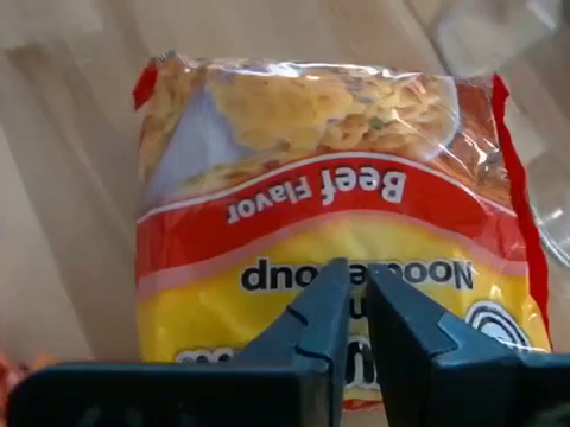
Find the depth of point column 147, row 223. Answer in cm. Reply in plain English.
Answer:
The camera is 10.3 cm from point column 147, row 223.
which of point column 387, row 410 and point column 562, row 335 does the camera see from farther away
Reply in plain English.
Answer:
That's point column 562, row 335.
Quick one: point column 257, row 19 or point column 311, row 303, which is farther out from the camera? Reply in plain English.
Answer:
Point column 257, row 19 sits farther back.
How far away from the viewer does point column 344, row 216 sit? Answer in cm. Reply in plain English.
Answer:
Maybe 10.3 cm.
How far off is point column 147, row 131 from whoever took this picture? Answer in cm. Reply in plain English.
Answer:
The camera is 11.1 cm from point column 147, row 131.
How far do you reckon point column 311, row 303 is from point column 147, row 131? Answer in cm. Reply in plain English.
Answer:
That's roughly 6.8 cm.
